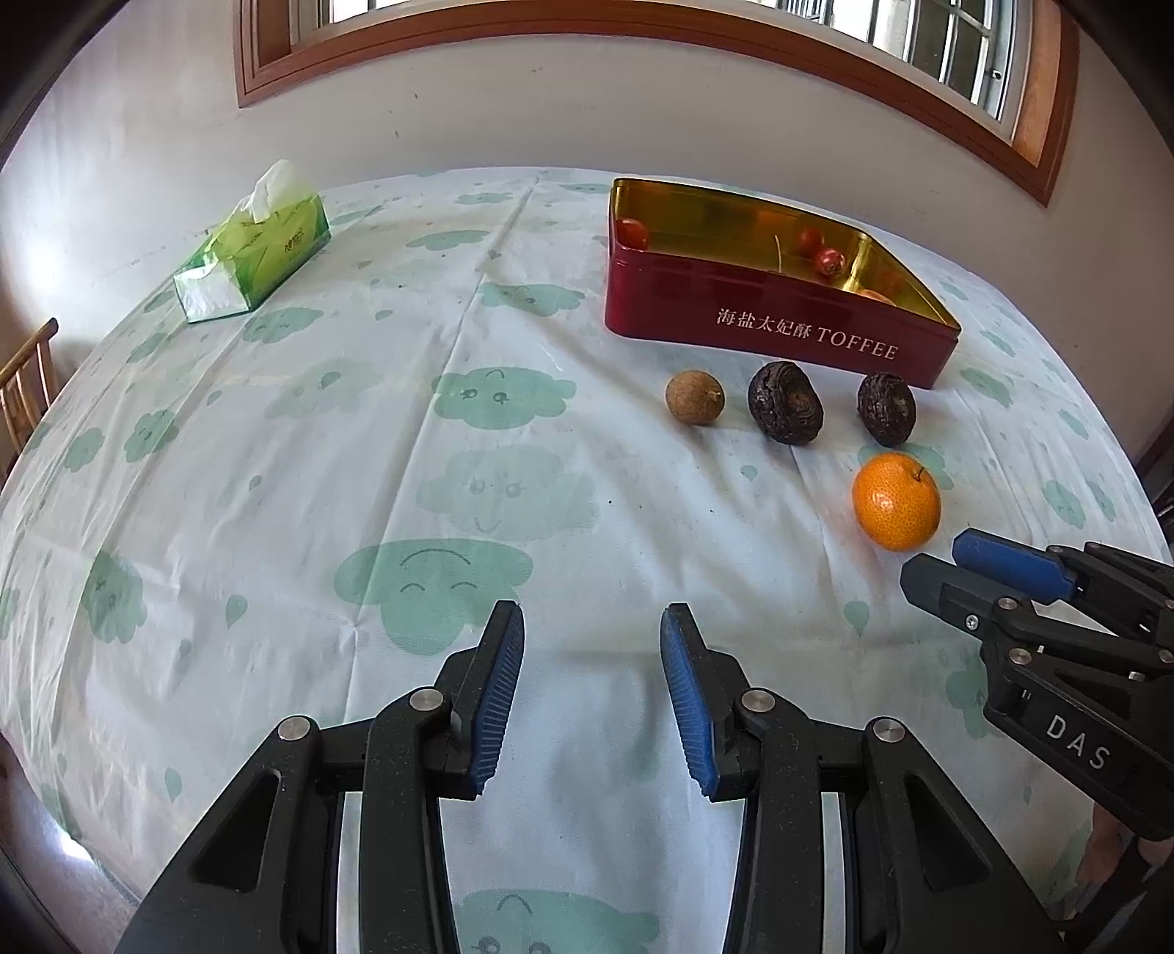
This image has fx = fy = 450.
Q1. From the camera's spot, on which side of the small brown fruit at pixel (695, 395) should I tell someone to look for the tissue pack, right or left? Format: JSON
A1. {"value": "left"}

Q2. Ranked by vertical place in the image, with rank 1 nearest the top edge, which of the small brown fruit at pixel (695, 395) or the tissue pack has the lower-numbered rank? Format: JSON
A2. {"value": "the tissue pack"}

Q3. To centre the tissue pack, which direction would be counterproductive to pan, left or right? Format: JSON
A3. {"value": "right"}

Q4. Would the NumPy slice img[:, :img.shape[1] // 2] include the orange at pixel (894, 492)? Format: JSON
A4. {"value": "no"}

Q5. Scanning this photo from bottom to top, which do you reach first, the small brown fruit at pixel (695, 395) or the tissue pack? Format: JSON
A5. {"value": "the small brown fruit"}

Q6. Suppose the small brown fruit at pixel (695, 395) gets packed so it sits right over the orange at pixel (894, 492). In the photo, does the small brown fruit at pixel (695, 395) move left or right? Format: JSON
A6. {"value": "right"}

